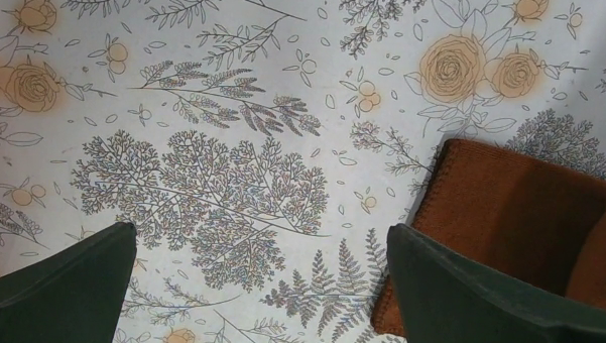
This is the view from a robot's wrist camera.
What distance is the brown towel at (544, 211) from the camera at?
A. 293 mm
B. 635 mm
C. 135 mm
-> A. 293 mm
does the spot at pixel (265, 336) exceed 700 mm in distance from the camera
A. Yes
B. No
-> B. No
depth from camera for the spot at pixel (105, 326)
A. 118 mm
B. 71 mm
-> A. 118 mm
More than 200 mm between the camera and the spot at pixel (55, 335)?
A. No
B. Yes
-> A. No
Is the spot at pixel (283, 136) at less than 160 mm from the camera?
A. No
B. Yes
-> A. No
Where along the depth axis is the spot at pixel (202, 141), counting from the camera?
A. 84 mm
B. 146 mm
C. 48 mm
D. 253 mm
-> D. 253 mm
